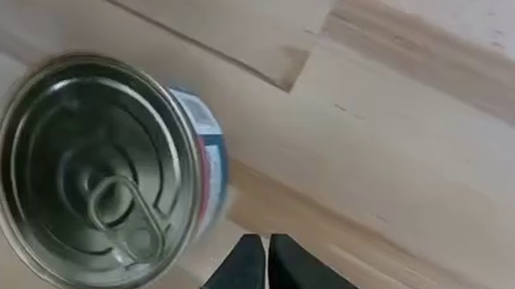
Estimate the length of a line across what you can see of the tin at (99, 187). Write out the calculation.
Real size ~ 7.5 cm
Endpoints: (55, 284), (151, 78)
Size in the image = sqrt((151 - 55)**2 + (284 - 78)**2) = 227 px
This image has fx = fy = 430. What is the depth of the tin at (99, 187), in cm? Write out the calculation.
Depth = focal length * real size / size in the image = 430 * 7.5 / 227 = 14.2 cm
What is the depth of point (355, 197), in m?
0.163
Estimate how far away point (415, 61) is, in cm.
15.1
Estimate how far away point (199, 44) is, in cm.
17.4
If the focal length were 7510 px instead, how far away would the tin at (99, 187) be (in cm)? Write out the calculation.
Depth = focal length * real size / size in the image = 7510 * 7.5 / 227 = 248.1 cm
